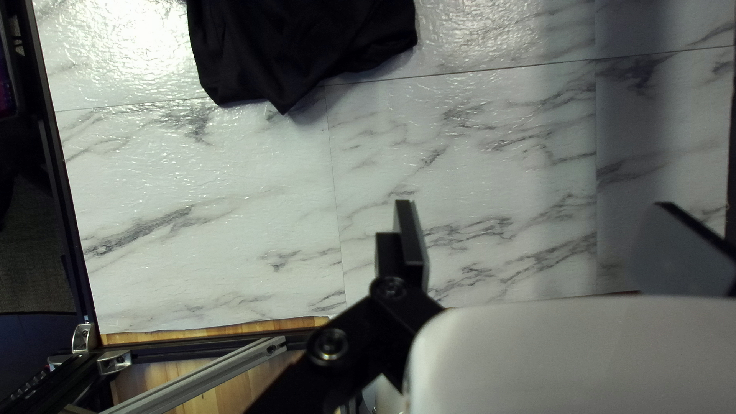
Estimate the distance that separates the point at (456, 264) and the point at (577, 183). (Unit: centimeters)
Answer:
17cm.
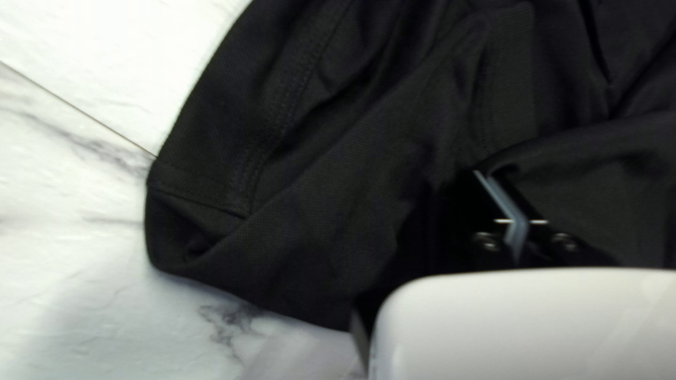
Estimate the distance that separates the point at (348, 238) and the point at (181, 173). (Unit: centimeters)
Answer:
7cm.
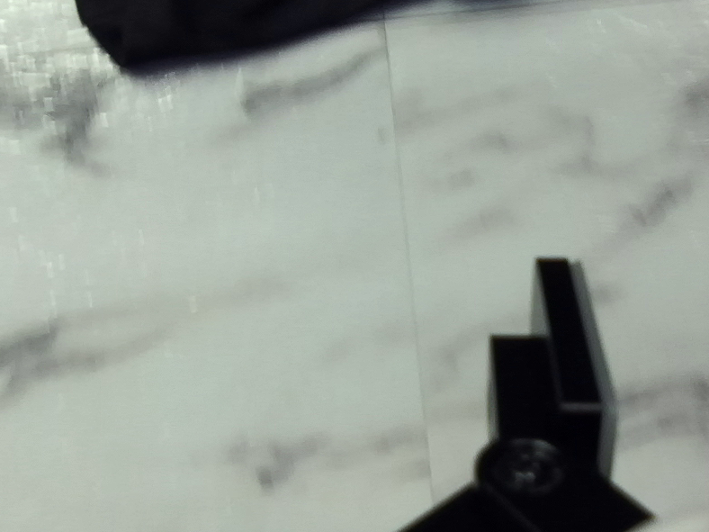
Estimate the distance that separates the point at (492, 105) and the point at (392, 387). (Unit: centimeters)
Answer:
14cm.
